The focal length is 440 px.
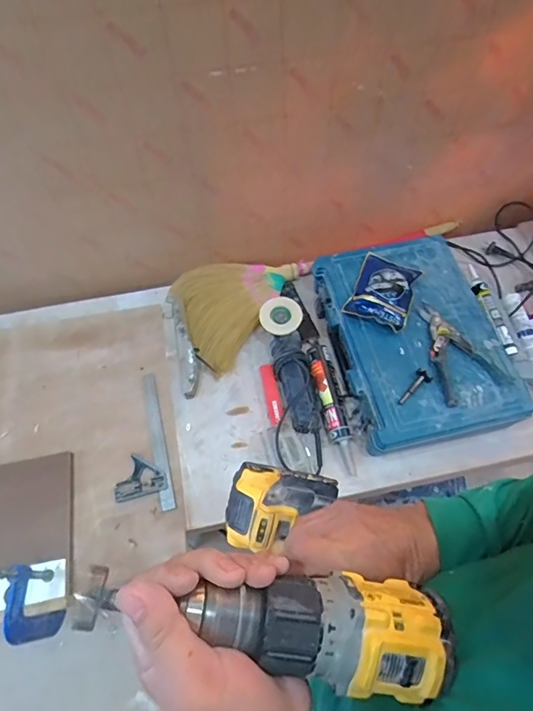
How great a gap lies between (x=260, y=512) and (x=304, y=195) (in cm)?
86.1

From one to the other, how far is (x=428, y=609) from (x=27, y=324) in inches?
43.67

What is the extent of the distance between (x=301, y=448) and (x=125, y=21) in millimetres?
826

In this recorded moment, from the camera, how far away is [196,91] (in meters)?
0.832

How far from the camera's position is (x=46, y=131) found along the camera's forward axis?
0.840 metres

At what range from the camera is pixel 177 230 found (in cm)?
107.4

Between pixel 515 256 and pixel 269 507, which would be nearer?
pixel 269 507

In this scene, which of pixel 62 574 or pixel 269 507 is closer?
pixel 269 507

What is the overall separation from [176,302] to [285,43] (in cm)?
60.4

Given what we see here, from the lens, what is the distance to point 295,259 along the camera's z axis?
121.9 cm

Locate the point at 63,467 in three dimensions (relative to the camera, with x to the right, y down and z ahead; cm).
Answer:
(-42.2, 23.2, 90.6)

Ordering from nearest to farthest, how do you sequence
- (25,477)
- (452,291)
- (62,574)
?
(62,574) < (25,477) < (452,291)

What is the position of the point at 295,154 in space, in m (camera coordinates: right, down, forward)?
(0.065, -0.454, 0.985)

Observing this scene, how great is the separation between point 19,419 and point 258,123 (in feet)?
2.706

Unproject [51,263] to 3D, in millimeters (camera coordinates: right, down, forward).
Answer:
(-544, -233, 1106)

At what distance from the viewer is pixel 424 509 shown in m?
0.391

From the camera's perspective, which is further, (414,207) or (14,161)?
(414,207)

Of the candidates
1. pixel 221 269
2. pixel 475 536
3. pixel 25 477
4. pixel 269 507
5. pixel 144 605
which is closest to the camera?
pixel 144 605

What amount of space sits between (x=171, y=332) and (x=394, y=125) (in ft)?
2.234

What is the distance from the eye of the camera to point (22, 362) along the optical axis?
3.321 feet

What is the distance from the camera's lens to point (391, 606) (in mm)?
283

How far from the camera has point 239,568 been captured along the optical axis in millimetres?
275

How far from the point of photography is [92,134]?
84.5 cm
